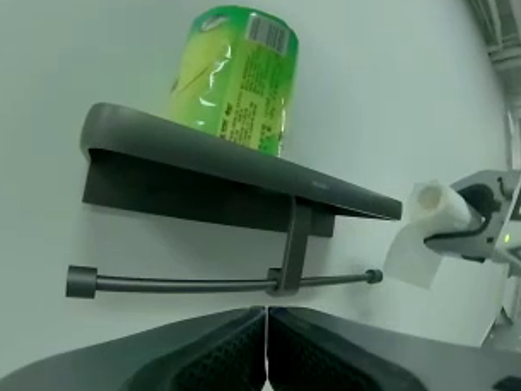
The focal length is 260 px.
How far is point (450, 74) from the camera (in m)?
0.662
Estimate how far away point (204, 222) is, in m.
0.229
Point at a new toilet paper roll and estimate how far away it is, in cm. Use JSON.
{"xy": [233, 79], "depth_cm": 14.9}
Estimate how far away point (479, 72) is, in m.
1.043
